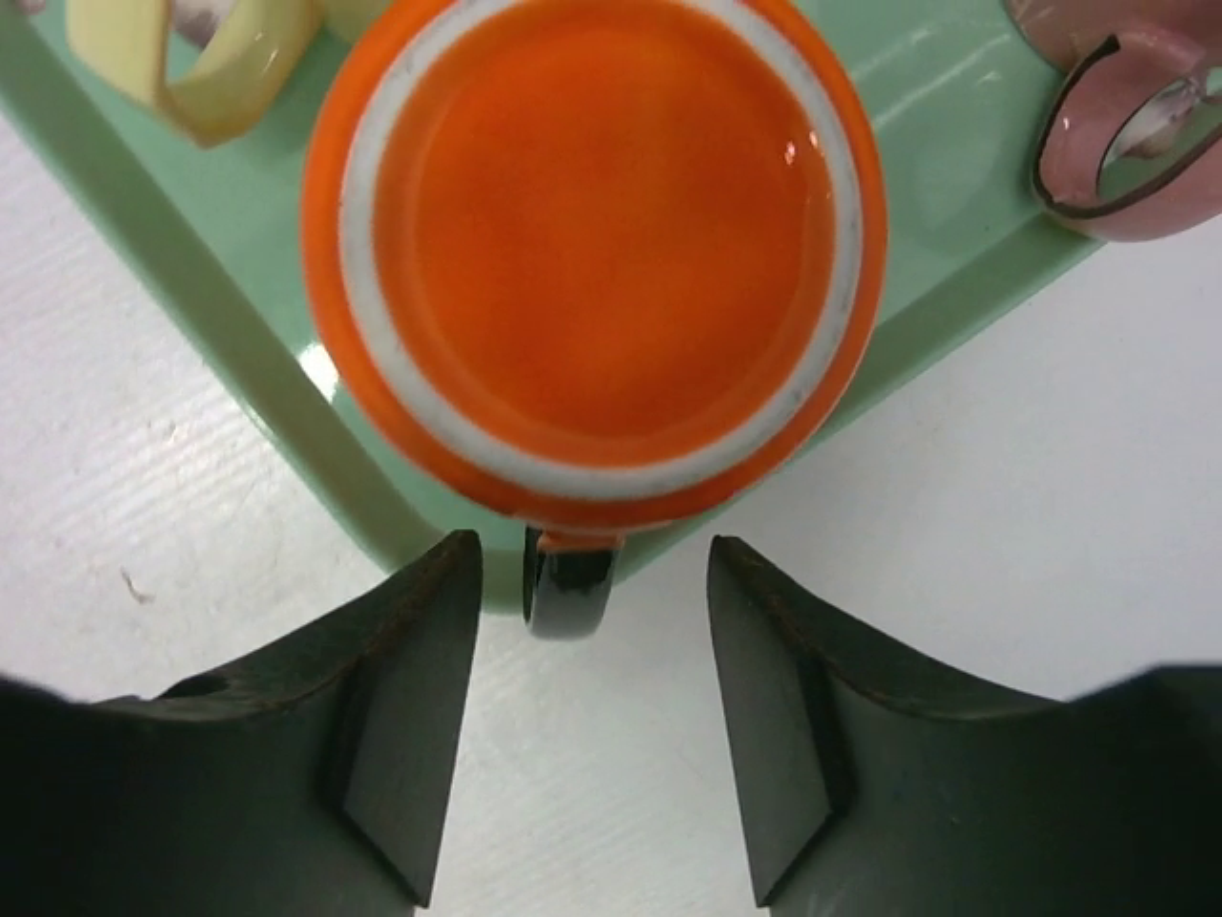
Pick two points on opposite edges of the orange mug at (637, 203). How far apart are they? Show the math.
Physical size ≈ 8.3 cm
Edges: (367, 414), (832, 53)
Size in the image = √((832 − 367)² + (414 − 53)²) = 589 px
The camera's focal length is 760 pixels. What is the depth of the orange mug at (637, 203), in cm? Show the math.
Distance = focal length × physical size / size in the image = 760 × 8.3 / 589 = 10.7 cm
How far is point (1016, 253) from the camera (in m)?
0.190
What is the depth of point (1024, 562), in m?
0.215
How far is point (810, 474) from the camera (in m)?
0.202
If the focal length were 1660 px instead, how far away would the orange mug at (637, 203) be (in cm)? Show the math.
Distance = focal length × physical size / size in the image = 1660 × 8.3 / 589 = 23.4 cm
